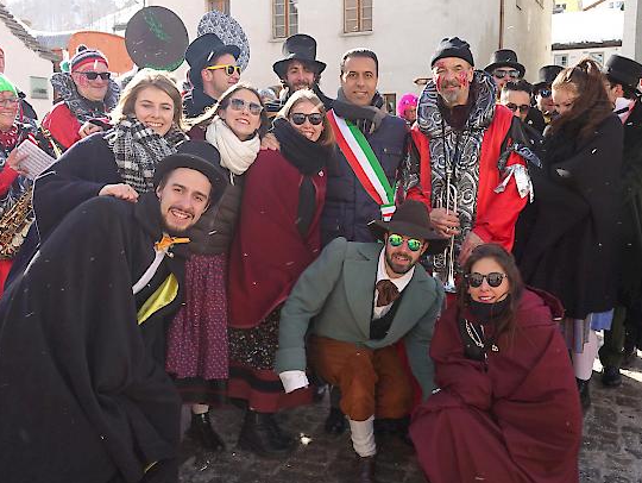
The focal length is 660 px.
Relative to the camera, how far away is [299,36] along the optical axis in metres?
4.80

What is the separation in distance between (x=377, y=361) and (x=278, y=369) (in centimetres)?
55

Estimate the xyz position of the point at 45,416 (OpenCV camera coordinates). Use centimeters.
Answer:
(-104, 66, 255)

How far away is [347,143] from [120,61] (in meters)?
14.9

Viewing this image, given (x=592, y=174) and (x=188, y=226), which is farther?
(x=592, y=174)

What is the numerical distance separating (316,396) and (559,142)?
90.8 inches

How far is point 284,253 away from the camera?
357 cm

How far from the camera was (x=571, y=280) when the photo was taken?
403 centimetres

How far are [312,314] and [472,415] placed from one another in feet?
3.20

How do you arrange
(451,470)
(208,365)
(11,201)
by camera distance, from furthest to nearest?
1. (11,201)
2. (208,365)
3. (451,470)

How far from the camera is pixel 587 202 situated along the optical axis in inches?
153

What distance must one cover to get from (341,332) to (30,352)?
1.58m

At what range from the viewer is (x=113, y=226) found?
106 inches

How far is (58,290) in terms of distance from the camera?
2573 mm

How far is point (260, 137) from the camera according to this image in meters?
3.61

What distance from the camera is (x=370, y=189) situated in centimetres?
377

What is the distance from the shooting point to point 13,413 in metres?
2.53

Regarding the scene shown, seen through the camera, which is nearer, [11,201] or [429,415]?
[429,415]

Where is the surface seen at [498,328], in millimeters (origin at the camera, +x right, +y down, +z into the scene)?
(827, 406, 3075)

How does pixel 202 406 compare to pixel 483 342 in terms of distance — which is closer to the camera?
pixel 483 342

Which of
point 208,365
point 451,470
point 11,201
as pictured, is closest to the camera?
point 451,470

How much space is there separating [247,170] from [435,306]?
4.08 ft

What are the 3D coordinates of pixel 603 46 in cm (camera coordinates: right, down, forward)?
(1321, -910, 3054)
